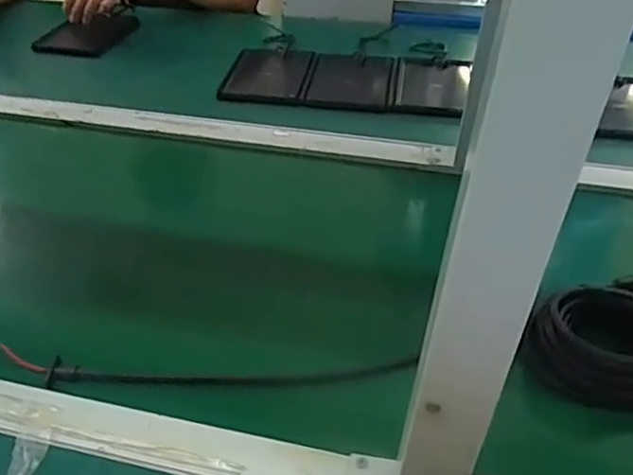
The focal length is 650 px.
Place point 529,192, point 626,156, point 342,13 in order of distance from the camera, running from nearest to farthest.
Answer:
point 529,192
point 626,156
point 342,13

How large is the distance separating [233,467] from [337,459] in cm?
7.3

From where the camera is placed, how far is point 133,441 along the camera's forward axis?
18.34 inches

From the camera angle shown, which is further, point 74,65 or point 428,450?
point 74,65

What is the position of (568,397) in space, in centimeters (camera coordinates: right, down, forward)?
(20.6, 13.2, 54.8)

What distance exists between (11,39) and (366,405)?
0.91 meters

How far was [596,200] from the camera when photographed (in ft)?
3.40

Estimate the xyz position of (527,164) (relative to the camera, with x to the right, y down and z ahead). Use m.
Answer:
(0.082, -0.029, 0.260)

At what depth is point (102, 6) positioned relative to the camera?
104.5 centimetres

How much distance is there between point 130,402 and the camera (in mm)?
542

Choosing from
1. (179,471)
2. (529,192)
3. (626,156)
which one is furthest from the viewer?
(626,156)

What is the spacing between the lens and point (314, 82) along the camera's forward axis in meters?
0.93

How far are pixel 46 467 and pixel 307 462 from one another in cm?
18.3

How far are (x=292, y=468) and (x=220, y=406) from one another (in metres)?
0.13

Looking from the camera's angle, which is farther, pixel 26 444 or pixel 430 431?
pixel 26 444

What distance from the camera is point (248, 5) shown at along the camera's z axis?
1257mm

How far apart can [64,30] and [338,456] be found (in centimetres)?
88.6

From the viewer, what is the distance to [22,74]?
96.7cm

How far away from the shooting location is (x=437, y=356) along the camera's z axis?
336 millimetres

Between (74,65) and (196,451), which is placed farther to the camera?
(74,65)

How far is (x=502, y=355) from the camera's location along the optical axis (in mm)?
326

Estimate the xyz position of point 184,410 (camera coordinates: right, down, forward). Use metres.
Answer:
(-0.114, 0.150, 0.559)

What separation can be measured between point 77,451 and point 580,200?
2.810 feet
